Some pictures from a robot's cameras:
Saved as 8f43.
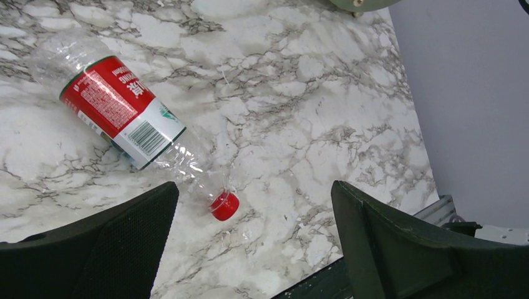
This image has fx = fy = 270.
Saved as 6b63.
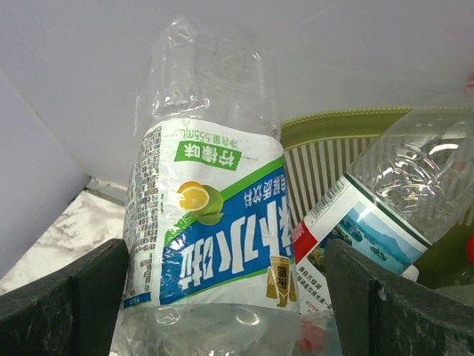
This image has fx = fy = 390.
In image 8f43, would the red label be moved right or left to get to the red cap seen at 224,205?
Right

